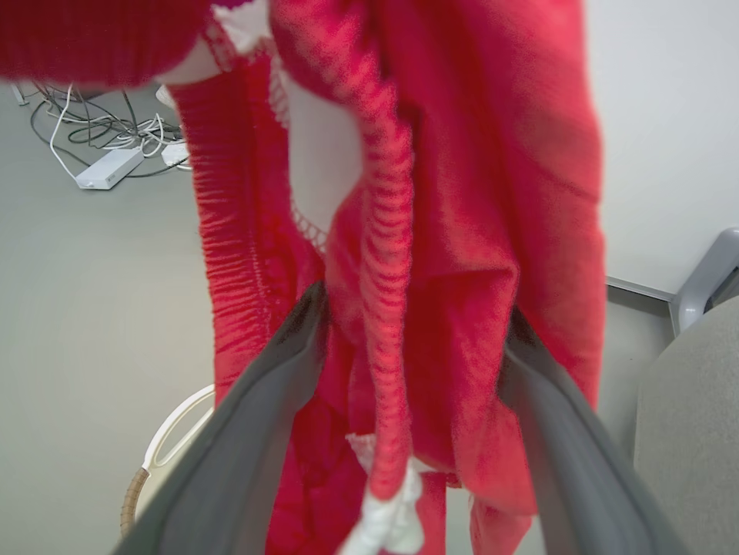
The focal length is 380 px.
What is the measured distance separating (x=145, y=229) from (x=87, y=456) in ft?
1.79

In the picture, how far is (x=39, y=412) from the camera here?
0.62 m

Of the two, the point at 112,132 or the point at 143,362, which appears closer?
the point at 143,362

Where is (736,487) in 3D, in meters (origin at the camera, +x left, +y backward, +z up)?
(-0.264, -0.234, -0.153)

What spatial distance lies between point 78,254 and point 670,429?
1.12 meters

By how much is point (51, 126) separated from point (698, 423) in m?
1.88

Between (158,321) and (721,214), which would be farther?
(158,321)

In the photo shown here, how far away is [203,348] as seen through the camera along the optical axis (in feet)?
2.27

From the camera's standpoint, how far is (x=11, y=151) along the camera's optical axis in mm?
1267

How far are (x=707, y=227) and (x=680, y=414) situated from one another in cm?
35.6

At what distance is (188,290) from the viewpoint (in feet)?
2.61

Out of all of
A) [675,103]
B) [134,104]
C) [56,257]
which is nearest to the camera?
[675,103]

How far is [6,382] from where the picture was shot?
2.183ft

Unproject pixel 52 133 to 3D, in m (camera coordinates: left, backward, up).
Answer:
(1.069, -1.332, 0.485)

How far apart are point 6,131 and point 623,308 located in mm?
1994

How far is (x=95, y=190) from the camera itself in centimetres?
107.8

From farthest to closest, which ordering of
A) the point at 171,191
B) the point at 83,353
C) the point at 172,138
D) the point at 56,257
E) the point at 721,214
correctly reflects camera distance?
the point at 172,138, the point at 171,191, the point at 56,257, the point at 83,353, the point at 721,214

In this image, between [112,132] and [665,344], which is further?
[112,132]

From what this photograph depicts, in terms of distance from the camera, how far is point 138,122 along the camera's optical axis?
1329mm

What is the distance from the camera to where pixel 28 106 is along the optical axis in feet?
4.98

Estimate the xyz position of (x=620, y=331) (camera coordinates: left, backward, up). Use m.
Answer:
(-0.475, -0.665, -0.104)

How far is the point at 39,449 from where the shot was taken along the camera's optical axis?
1.905 feet
